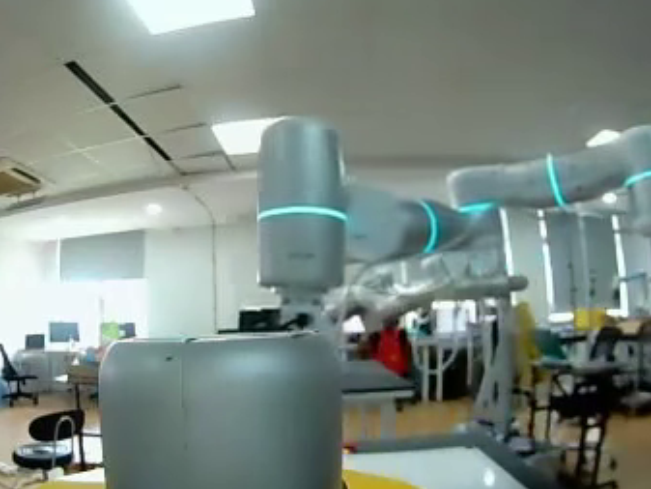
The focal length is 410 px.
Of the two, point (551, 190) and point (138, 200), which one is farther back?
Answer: Point (138, 200) sits farther back.
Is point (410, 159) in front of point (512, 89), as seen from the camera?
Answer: No
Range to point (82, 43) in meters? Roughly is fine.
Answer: Maybe 1.9 m.
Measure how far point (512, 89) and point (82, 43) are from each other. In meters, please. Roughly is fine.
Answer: About 3.0 m apart.
